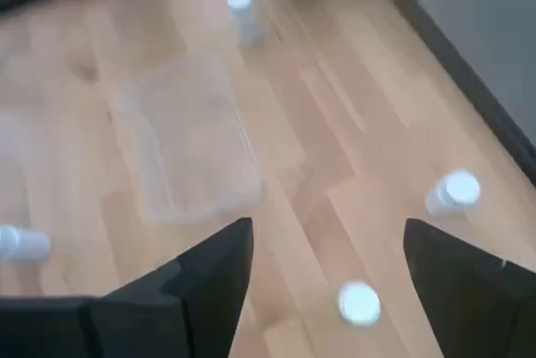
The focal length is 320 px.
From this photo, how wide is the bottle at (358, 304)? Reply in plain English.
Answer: Around 4.9 cm, I'd say.
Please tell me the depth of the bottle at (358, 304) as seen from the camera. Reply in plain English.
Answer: Looks like 37.1 cm.
